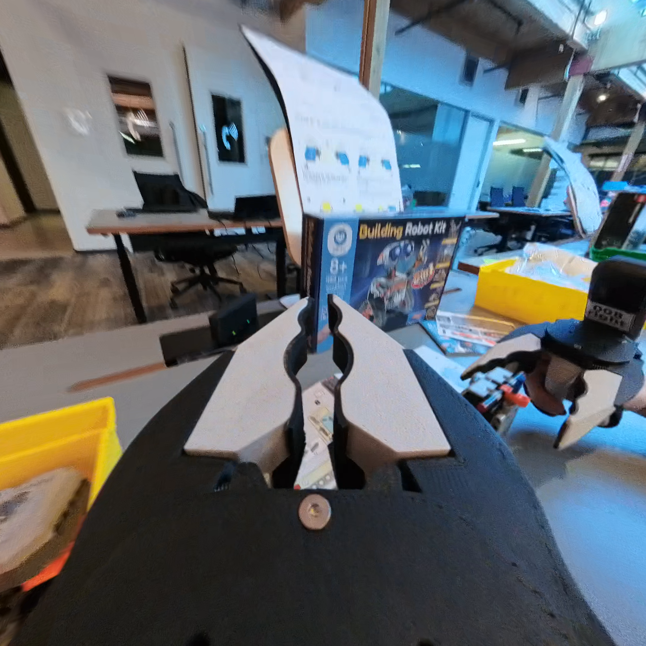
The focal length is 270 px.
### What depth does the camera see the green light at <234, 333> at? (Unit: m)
0.509 m

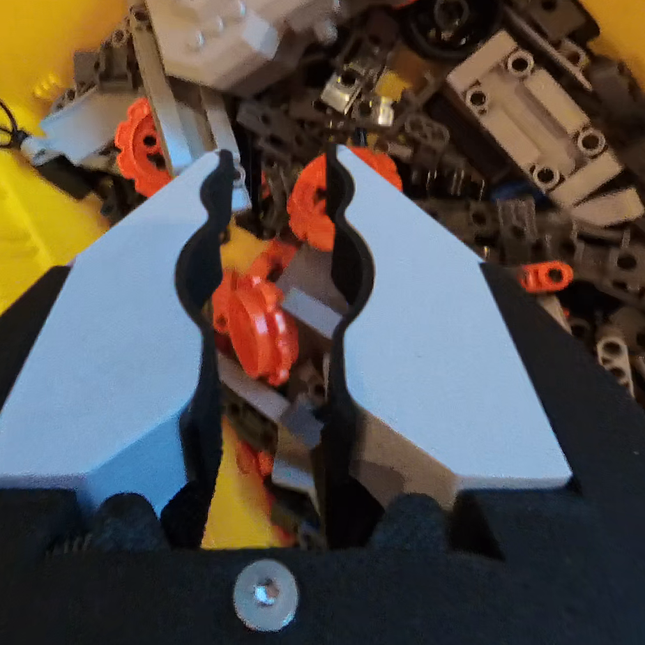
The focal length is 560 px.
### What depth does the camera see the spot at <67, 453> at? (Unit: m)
0.069 m

